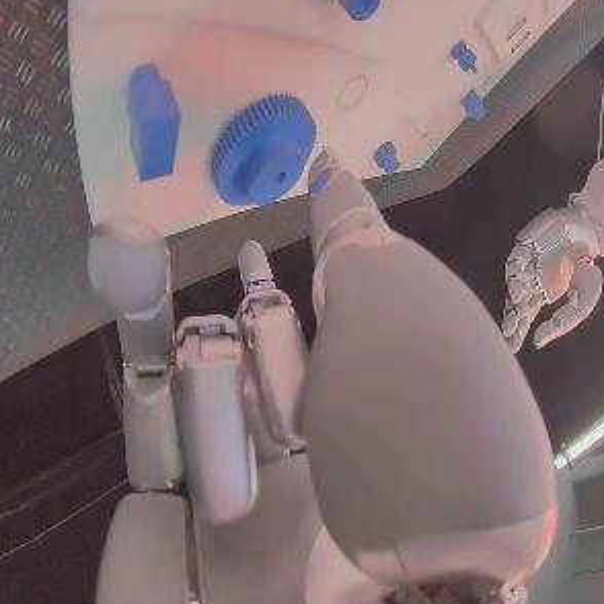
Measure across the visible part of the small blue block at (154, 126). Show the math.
True size ≈ 3.0 cm
Edges: (154, 64), (154, 177)
Size in the image = 177 − 64 = 113 px
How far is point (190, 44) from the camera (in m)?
0.072
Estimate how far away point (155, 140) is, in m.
0.066
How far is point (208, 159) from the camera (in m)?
0.126
